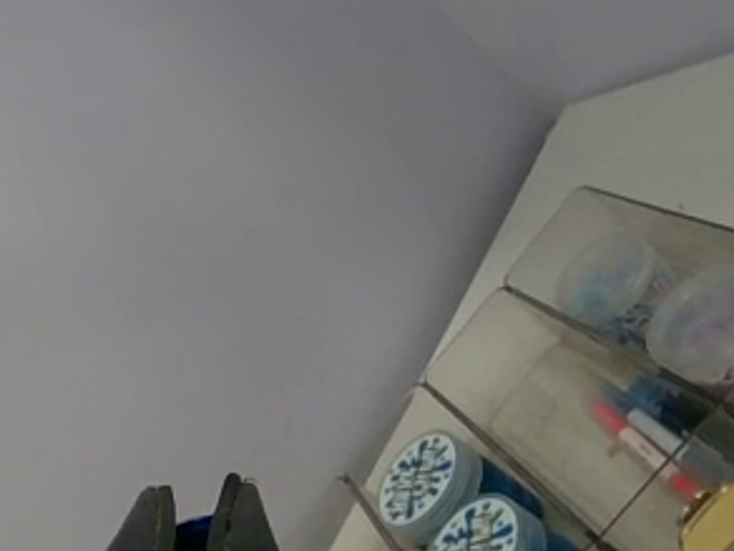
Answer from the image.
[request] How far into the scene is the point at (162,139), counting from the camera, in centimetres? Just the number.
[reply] 69.5
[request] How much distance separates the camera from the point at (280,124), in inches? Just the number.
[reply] 29.4
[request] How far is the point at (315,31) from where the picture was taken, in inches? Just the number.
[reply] 30.4
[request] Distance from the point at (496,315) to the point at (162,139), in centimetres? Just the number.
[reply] 25.9
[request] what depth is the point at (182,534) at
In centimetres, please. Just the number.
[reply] 11.9
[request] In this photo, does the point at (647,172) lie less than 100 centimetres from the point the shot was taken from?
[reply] Yes.
